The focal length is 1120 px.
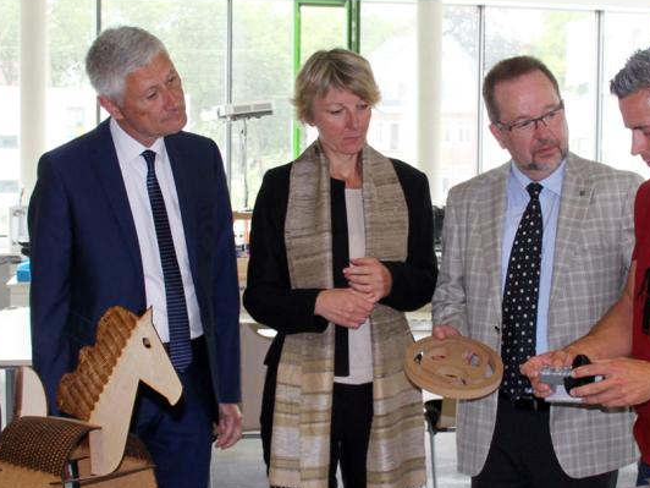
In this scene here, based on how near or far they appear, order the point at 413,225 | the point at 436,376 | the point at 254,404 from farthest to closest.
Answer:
the point at 254,404 > the point at 413,225 > the point at 436,376

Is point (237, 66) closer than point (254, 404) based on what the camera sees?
No

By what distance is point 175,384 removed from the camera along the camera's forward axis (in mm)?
2158

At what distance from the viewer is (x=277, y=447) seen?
3.05 meters

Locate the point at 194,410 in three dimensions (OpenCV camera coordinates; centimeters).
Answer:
(-34, 43, 289)

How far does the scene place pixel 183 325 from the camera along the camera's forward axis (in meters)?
2.88

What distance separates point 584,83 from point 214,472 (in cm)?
883

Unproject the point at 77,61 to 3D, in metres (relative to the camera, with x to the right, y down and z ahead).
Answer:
(-2.73, -2.00, 12.45)

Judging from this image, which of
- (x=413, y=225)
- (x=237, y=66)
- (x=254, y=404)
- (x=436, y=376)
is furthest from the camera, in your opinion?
(x=237, y=66)

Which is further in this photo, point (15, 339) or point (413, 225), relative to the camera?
point (15, 339)

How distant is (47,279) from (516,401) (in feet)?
3.97

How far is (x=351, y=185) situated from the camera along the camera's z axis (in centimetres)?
317

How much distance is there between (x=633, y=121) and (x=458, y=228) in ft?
2.07

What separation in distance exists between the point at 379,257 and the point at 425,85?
360 inches

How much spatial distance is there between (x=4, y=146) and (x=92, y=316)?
1005cm

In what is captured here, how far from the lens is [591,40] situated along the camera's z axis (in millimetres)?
13403

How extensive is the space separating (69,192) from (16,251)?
8.68m

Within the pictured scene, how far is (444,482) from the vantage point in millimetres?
6058

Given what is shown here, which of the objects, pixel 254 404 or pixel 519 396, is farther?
pixel 254 404

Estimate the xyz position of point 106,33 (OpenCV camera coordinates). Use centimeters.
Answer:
(-57, -55, 295)

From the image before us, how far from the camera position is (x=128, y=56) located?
284 centimetres

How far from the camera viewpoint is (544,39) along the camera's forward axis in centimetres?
1348

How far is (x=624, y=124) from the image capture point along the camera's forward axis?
2.59 metres
